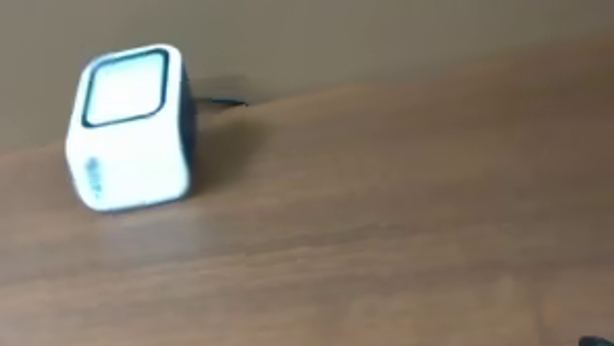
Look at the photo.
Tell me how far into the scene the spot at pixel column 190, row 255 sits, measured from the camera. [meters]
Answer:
0.451m
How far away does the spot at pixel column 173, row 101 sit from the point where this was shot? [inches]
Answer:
20.0in
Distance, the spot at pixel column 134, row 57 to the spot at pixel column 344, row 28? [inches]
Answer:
7.4in
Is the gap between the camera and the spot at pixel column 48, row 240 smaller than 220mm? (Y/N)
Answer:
N
